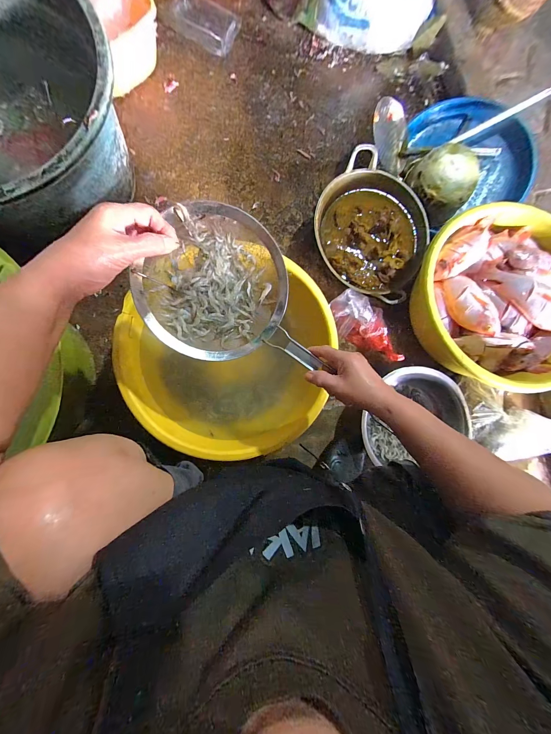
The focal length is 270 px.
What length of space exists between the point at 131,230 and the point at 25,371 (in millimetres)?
174

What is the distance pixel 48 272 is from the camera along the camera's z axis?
232 millimetres

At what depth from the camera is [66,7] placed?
462 mm

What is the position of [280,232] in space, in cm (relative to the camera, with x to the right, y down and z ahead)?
(1.3, -37.2, 73.7)

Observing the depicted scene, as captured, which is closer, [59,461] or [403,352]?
[59,461]

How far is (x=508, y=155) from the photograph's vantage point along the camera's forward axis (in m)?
0.71

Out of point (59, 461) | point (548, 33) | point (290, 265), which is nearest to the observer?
point (59, 461)

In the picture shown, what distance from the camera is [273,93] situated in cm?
75.7

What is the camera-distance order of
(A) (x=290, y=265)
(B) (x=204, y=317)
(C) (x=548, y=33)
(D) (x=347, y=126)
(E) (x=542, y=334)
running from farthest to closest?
(C) (x=548, y=33), (D) (x=347, y=126), (E) (x=542, y=334), (A) (x=290, y=265), (B) (x=204, y=317)

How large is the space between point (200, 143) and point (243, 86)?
212 mm

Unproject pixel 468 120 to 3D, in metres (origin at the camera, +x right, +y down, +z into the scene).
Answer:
(0.536, -0.683, 0.738)

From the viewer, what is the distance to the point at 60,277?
23.7 cm

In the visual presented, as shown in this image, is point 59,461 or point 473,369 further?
point 473,369

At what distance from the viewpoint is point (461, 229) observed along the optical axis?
0.62m

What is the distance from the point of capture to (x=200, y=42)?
2.418 ft

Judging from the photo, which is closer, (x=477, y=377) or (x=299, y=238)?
(x=477, y=377)

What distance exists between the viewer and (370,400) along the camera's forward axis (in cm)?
34.8

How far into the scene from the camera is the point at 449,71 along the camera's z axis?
768 millimetres

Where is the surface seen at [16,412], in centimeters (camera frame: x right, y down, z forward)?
(-24.9, 4.4, 25.6)

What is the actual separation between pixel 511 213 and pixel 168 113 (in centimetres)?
91.0

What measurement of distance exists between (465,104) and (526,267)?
50.6cm

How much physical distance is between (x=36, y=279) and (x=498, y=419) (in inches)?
37.03

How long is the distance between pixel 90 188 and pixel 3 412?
0.50 meters
